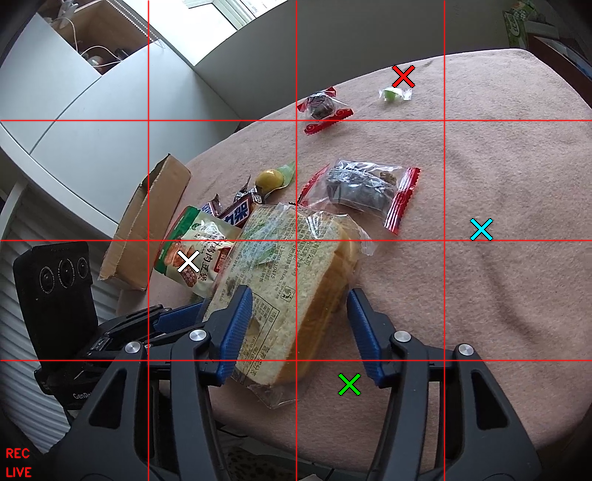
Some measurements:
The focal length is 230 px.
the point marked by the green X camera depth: 0.102 metres
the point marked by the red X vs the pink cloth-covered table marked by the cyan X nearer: the pink cloth-covered table marked by the cyan X
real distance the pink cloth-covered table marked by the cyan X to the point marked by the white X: 0.227 metres
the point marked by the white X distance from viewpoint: 0.190 metres
